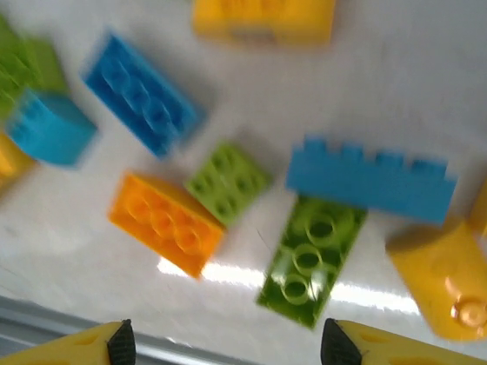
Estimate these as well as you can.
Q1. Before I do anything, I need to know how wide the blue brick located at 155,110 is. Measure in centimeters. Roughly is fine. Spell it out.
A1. three centimetres

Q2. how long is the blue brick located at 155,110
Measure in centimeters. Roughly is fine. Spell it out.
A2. six centimetres

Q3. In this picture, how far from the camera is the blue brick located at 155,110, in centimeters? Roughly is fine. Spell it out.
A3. eighteen centimetres

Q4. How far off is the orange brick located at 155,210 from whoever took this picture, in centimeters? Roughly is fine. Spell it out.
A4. nineteen centimetres

